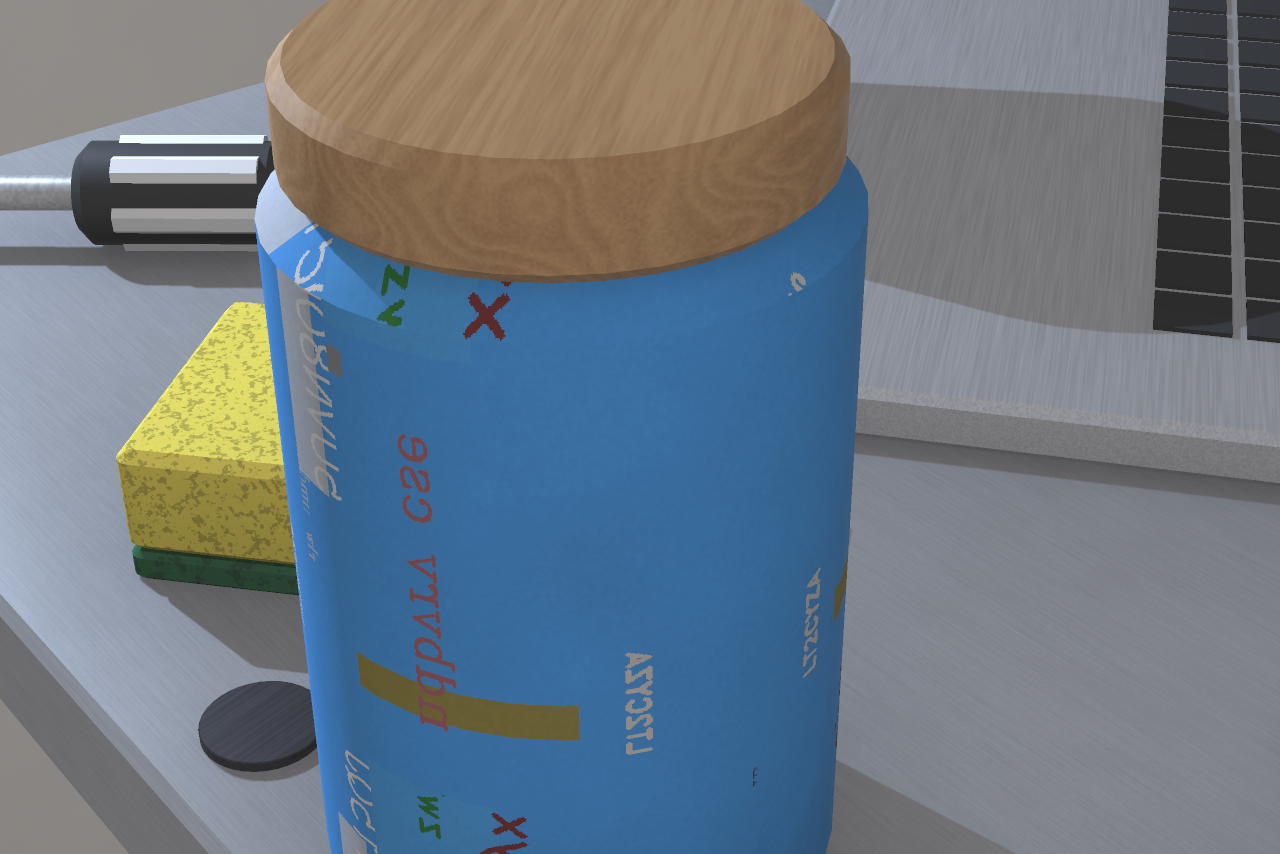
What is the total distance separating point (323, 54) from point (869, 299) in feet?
0.688

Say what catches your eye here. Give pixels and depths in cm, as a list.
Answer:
- screwdriver (157, 191): 46.4 cm
- coin (259, 726): 33.1 cm

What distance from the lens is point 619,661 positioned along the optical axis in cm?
24.7

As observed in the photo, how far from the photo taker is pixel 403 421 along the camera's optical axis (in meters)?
0.233

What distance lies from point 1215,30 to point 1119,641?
0.267 m

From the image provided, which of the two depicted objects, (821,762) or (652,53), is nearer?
(652,53)

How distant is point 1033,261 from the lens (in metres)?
0.447

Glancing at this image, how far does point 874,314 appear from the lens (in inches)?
16.81

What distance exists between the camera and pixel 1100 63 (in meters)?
0.544

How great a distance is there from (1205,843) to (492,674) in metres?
0.125

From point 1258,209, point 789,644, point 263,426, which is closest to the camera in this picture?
point 789,644

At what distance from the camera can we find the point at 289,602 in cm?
36.3

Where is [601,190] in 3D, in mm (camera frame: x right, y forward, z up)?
(-4, 217, 25)

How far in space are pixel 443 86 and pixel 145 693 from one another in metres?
0.150

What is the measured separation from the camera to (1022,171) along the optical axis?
48.7 cm

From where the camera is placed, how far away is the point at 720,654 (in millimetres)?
253

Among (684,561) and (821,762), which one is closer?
(684,561)

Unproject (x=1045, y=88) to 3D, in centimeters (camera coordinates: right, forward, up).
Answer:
(10.6, 53.0, 8.8)
